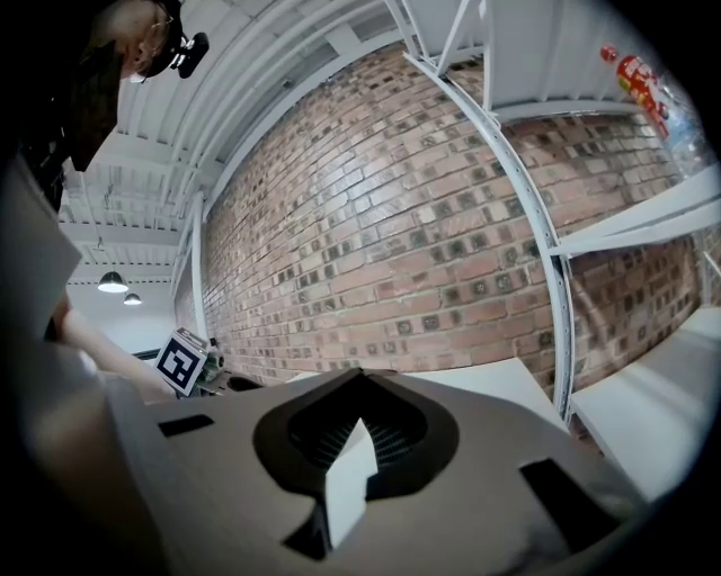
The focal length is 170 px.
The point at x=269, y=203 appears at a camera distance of 82.9 centimetres.
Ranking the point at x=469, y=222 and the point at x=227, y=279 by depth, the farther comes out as the point at x=227, y=279.
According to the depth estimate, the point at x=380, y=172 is 52.1 centimetres from the camera.
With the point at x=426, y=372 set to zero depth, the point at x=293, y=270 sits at 26.9 centimetres.
